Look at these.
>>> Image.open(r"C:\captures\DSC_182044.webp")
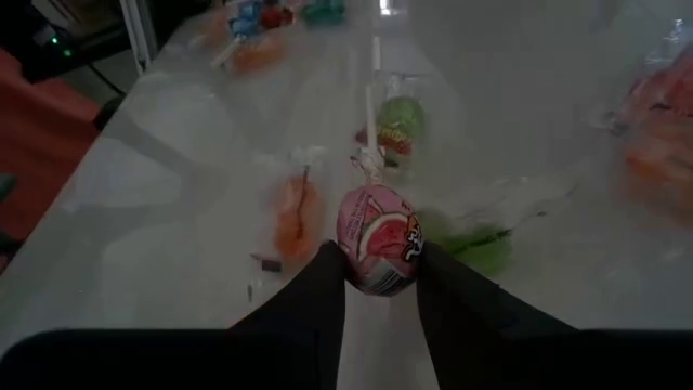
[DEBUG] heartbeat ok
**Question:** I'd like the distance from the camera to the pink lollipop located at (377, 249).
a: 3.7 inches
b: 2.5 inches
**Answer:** a: 3.7 inches

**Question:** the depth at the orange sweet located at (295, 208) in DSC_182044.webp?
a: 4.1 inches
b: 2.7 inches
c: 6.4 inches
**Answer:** c: 6.4 inches

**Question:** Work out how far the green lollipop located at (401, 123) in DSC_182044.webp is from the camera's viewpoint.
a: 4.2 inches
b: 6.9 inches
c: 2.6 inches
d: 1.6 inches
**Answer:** b: 6.9 inches

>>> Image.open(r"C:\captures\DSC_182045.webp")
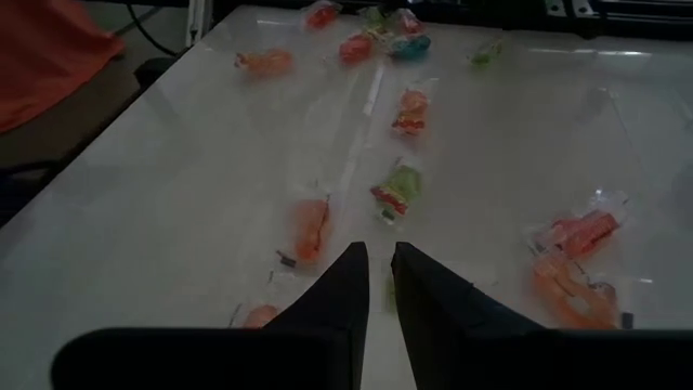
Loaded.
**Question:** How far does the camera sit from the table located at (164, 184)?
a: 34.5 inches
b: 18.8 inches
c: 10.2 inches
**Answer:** c: 10.2 inches

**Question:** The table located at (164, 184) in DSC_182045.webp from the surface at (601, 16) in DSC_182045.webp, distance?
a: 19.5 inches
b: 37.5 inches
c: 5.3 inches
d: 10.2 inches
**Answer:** a: 19.5 inches

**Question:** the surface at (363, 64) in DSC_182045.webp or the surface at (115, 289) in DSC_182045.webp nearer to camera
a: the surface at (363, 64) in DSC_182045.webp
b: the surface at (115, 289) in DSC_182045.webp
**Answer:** b: the surface at (115, 289) in DSC_182045.webp

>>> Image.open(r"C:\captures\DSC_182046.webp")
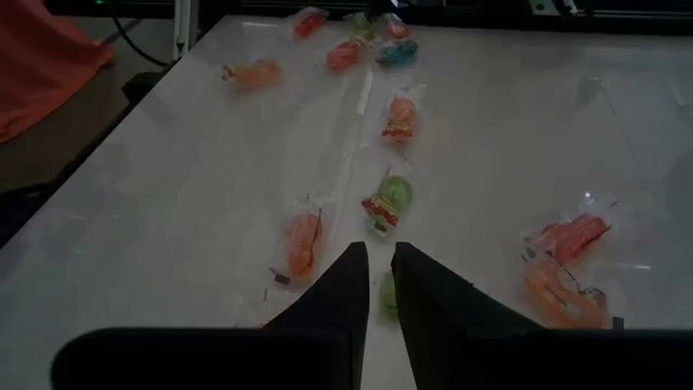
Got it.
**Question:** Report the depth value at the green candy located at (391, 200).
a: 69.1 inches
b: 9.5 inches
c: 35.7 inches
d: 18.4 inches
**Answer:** b: 9.5 inches

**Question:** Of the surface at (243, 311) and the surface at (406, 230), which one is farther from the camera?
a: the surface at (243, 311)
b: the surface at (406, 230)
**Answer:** b: the surface at (406, 230)

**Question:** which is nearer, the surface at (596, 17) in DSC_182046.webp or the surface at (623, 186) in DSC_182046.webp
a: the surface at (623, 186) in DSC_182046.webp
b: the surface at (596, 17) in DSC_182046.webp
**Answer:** a: the surface at (623, 186) in DSC_182046.webp

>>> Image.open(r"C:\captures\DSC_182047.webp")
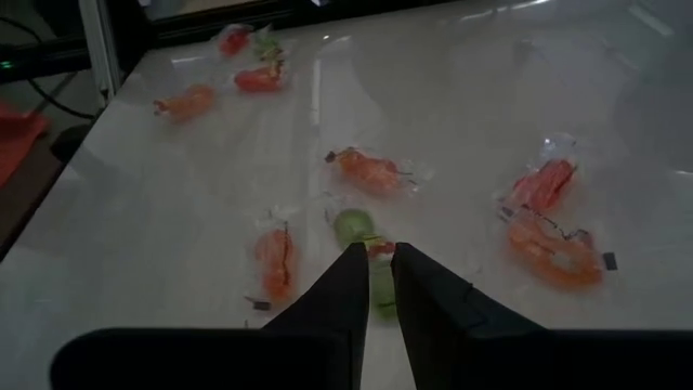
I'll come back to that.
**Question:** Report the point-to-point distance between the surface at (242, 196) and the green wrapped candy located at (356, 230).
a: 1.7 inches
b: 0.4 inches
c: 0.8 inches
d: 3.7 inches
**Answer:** d: 3.7 inches

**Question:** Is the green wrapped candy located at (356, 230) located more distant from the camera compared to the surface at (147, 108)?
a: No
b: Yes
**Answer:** a: No

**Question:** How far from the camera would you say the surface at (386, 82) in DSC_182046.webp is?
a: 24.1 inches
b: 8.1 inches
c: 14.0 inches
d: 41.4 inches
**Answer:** c: 14.0 inches

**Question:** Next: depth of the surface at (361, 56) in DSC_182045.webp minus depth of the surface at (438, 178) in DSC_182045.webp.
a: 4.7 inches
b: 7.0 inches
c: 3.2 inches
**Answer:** a: 4.7 inches

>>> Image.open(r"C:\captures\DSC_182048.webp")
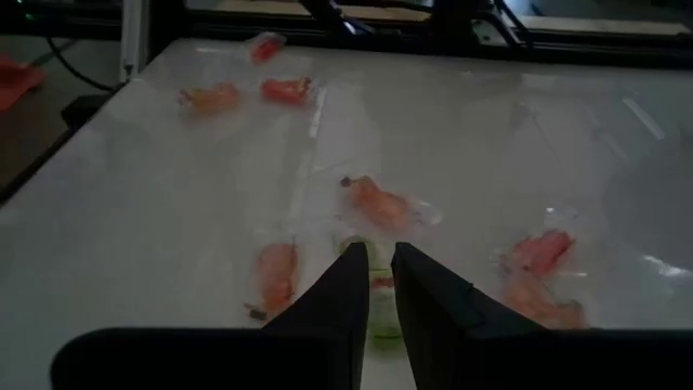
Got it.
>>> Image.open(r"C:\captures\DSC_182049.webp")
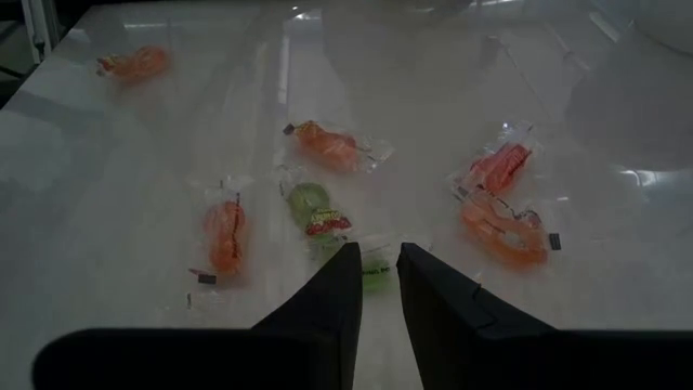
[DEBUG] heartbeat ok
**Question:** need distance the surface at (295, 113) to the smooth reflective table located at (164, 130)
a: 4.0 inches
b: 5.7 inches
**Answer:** a: 4.0 inches

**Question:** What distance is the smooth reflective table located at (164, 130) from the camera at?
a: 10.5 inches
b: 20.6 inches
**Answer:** a: 10.5 inches

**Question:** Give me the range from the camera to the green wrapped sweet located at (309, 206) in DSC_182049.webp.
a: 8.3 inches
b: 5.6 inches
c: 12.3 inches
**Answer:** a: 8.3 inches

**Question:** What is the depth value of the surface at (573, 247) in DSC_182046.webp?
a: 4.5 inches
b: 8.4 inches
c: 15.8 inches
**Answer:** b: 8.4 inches

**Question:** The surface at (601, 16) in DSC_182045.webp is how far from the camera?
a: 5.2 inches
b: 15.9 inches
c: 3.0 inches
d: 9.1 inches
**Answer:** b: 15.9 inches

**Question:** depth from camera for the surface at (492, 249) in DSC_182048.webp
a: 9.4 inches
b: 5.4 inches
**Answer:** a: 9.4 inches

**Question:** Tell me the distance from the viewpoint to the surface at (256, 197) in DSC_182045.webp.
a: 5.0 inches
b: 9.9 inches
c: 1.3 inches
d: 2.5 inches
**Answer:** b: 9.9 inches

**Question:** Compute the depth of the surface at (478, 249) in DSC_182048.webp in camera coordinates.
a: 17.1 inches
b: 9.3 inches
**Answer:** b: 9.3 inches

